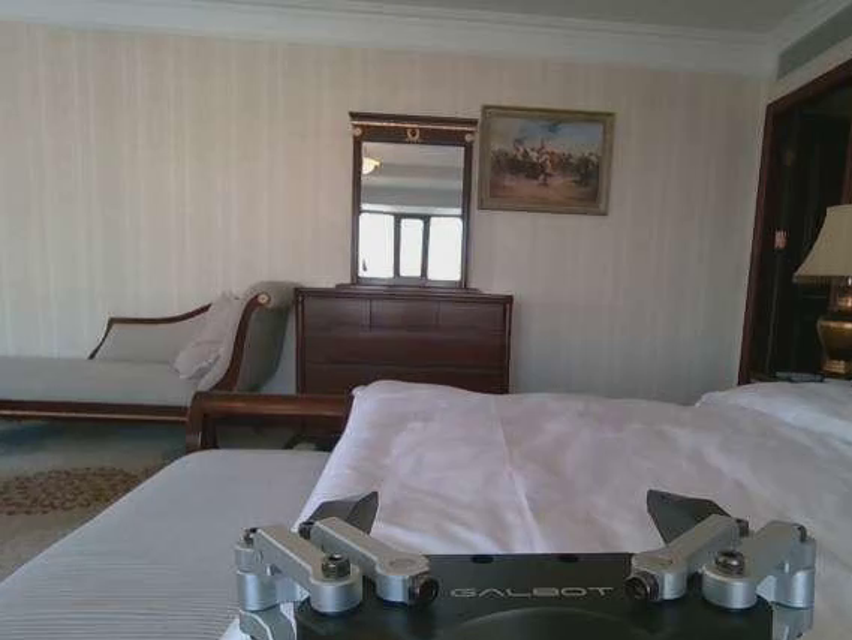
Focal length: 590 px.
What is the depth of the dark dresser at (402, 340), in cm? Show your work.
Physical size ≈ 111.9 cm
Edge pixels: (297, 340), (509, 340)
Size in the image = 509 - 297 = 212 px
Distance = focal length * physical size / size in the image = 590 * 111.9 / 212 = 311.4 cm
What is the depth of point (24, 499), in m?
2.262
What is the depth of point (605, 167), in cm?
355.2
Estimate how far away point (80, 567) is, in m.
0.941
